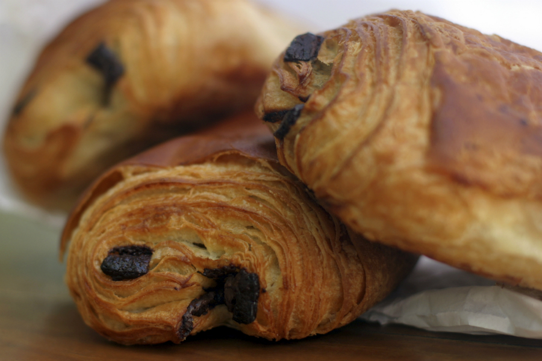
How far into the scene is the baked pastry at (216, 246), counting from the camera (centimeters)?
Around 17.1 centimeters.

